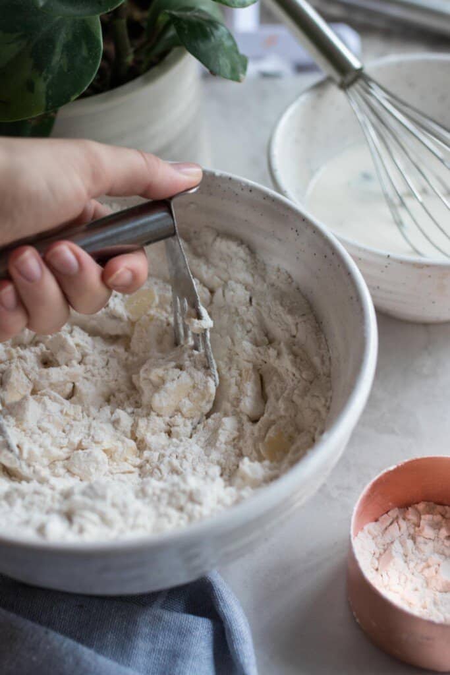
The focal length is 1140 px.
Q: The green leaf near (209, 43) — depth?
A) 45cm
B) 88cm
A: B
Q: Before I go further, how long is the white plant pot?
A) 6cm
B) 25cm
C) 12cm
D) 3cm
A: C
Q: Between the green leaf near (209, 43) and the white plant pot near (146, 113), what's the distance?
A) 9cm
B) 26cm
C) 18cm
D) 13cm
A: A
